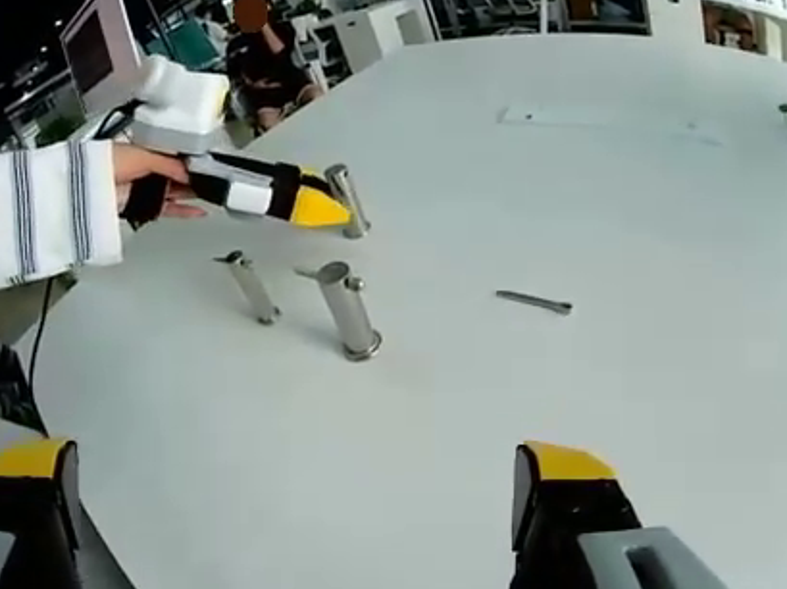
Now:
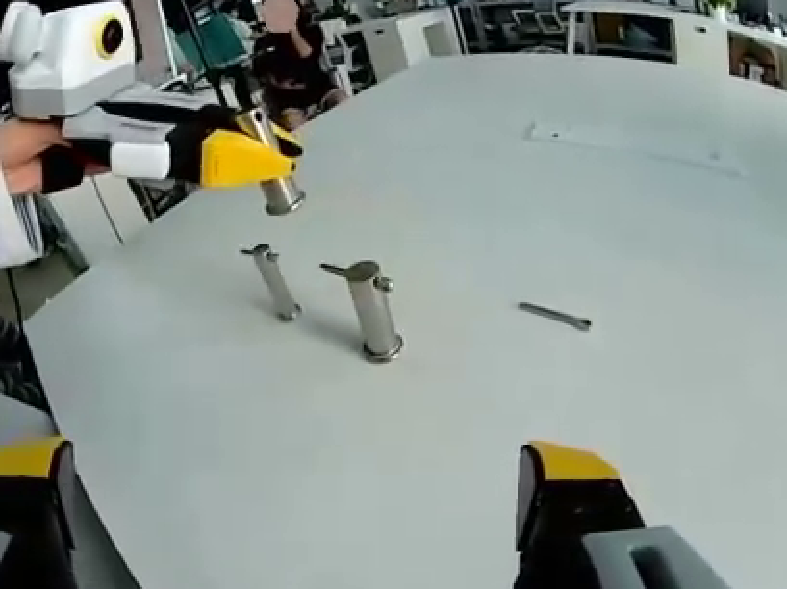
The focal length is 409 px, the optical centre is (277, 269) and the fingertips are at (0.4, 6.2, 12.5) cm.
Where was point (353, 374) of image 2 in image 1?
[334, 373]
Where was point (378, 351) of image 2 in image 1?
[357, 349]
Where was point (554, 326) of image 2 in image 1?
[534, 312]
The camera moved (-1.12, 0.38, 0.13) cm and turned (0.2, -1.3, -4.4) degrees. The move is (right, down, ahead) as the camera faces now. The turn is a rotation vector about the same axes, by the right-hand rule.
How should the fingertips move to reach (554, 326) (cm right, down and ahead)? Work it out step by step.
Match in image 1: (534, 312)
Lens distortion: too large to triangulate
Estimated depth ≈ 21.0 cm
Right of the camera ≈ 17.2 cm
Down from the camera ≈ 3.6 cm
Offset = (right, down, depth) − fingertips = (17.2, 3.6, 21.0) − (0.4, 6.2, 12.5) = (16.8, -2.6, 8.5) cm
Between the fingers? no
